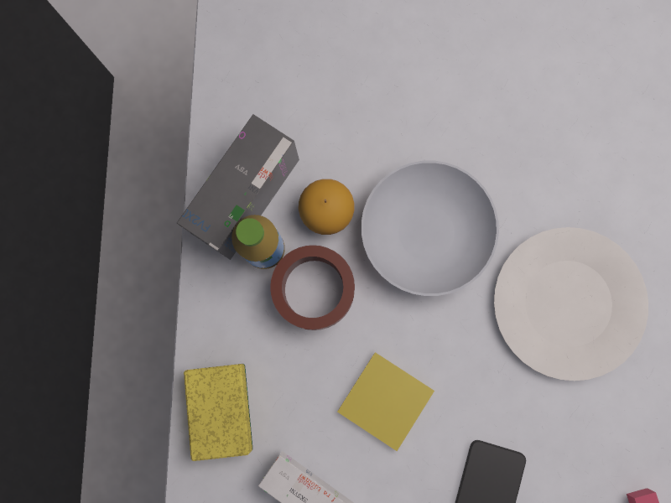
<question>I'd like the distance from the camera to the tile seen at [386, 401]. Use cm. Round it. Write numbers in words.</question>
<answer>ninety-three centimetres</answer>
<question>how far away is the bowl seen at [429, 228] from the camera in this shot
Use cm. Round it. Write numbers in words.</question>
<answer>ninety-six centimetres</answer>
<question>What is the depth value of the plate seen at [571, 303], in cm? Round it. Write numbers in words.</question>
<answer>ninety-five centimetres</answer>
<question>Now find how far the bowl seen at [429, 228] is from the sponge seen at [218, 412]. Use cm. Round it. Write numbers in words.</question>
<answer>thirty-five centimetres</answer>
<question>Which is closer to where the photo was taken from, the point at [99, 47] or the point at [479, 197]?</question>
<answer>the point at [479, 197]</answer>
